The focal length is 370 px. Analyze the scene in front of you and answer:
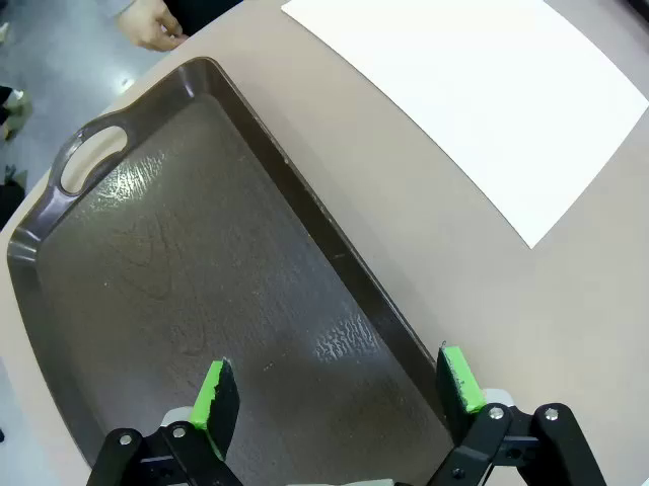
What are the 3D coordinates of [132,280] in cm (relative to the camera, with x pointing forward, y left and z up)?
(26.3, 15.1, -3.1)

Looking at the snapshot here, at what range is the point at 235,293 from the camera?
0.249 metres

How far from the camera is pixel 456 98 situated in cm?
25.2

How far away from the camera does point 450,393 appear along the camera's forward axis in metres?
0.107

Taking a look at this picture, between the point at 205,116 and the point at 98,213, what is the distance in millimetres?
127

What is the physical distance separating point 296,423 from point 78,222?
10.03 inches

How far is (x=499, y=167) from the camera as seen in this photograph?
23.9 centimetres

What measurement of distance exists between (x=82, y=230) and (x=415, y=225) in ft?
0.920

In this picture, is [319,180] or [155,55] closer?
[319,180]

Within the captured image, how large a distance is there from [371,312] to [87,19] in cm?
254.4

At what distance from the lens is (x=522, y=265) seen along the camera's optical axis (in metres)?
0.226

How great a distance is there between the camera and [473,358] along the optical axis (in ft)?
0.725

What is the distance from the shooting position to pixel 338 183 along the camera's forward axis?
253 millimetres

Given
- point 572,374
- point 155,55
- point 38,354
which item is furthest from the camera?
point 155,55

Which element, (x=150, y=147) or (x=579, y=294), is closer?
(x=579, y=294)

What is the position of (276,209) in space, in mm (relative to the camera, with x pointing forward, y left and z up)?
(254, 32, 23)

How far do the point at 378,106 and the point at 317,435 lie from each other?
240 mm

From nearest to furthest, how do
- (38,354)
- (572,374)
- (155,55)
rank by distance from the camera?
(572,374)
(38,354)
(155,55)

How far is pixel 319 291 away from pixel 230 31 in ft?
0.815

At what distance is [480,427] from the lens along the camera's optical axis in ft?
0.266

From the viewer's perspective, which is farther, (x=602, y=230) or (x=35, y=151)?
(x=35, y=151)

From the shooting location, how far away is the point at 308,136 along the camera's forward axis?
0.263 m

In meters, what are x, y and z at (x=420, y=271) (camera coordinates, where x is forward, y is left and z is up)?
(0.236, -0.065, -0.020)
